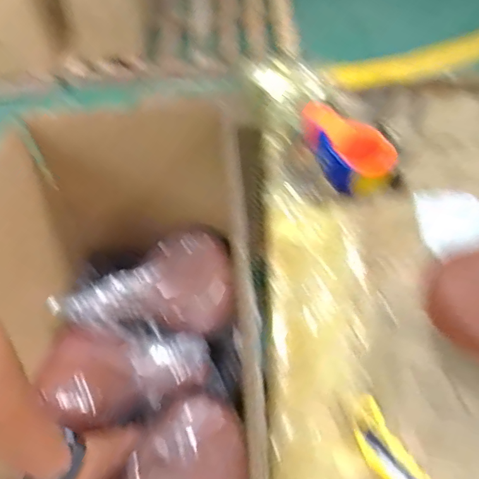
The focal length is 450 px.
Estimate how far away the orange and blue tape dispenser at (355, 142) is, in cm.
75.2
